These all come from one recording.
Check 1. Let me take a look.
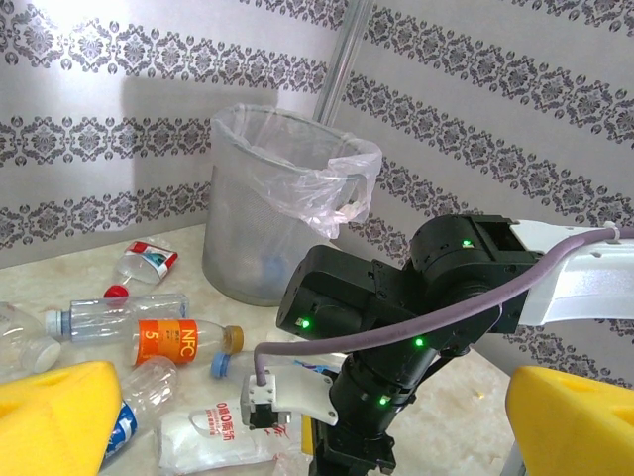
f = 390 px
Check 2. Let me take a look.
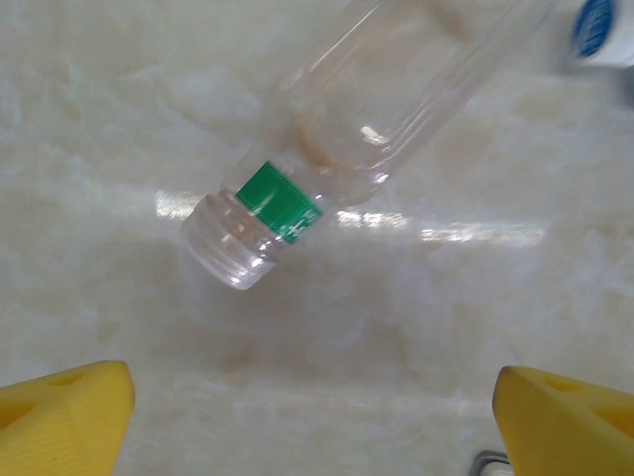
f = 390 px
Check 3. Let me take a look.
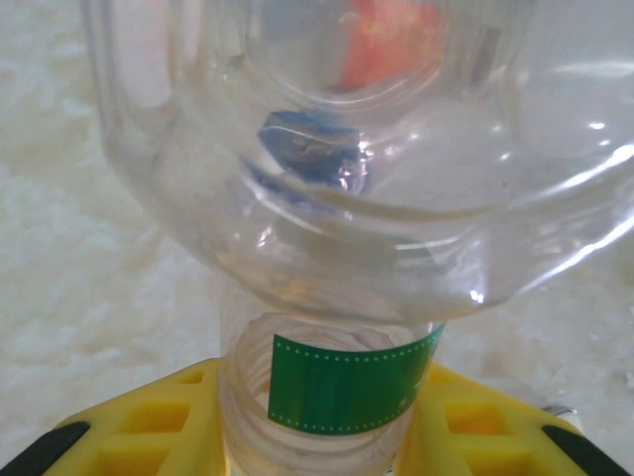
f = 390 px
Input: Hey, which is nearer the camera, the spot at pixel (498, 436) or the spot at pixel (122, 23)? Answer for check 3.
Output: the spot at pixel (498, 436)
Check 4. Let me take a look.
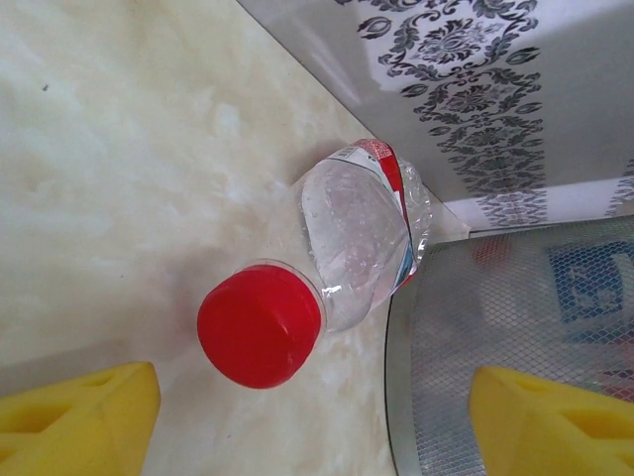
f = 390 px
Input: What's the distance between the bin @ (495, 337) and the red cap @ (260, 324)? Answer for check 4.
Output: 7.2in
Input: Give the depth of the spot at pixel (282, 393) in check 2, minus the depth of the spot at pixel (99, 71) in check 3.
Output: -4.3in
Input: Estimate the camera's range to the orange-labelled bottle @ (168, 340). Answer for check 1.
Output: 20.0in
